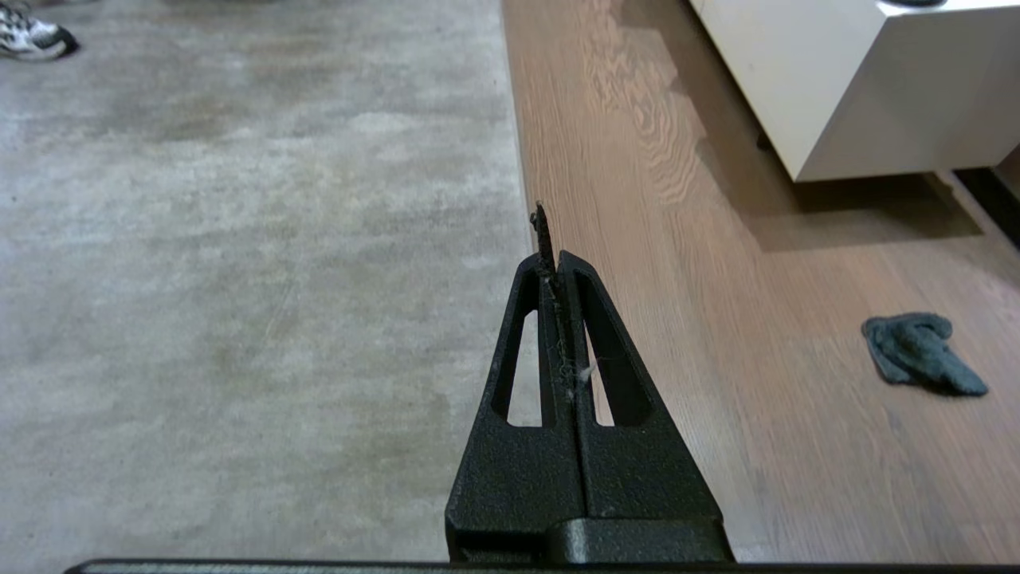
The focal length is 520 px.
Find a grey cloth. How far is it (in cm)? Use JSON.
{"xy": [915, 359], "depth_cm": 76.8}
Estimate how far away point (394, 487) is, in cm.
71.9
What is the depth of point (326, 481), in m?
0.73
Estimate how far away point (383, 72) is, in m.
1.29
